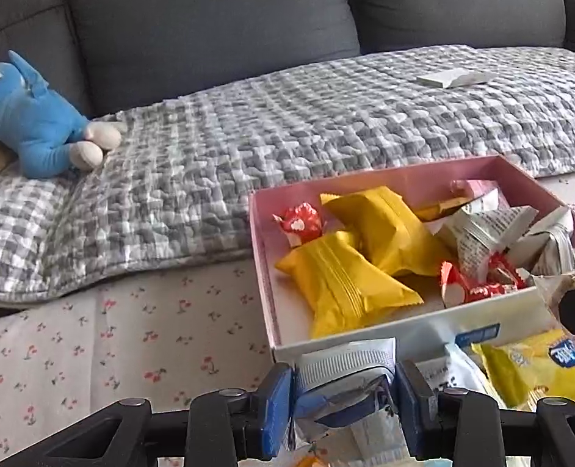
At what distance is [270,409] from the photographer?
10.1 centimetres

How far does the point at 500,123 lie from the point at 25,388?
0.548m

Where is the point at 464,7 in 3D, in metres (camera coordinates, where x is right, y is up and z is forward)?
(0.376, 0.513, 0.874)

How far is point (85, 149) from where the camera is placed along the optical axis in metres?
0.608

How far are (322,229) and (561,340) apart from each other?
0.728 feet

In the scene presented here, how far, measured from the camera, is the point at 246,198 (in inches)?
17.52

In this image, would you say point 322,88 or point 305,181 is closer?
point 305,181

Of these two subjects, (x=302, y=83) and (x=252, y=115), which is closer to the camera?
(x=252, y=115)

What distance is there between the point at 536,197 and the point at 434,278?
0.128 meters

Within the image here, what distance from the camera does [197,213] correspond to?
0.439 metres

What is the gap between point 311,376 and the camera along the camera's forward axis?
139 millimetres

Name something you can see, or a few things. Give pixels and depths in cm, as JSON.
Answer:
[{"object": "pink-lined box", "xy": [406, 324], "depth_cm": 25.0}, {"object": "yellow packet", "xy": [553, 364], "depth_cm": 22.2}]

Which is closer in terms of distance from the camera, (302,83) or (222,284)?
(222,284)

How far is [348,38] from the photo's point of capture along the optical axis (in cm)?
91.3

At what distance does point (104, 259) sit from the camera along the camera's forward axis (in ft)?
1.347

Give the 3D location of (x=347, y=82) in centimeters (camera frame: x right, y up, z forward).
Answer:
(8.9, 23.8, 68.7)

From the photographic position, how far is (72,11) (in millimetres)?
797

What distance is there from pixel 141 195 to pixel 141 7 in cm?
55.0
